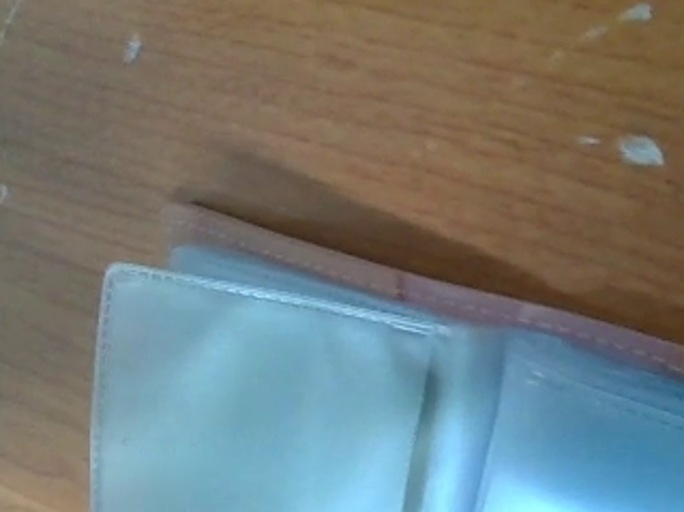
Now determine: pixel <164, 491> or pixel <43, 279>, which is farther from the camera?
pixel <43, 279>
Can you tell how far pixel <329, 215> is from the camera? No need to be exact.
146 mm
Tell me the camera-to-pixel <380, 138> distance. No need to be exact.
138 mm
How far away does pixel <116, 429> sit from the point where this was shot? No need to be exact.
165 mm
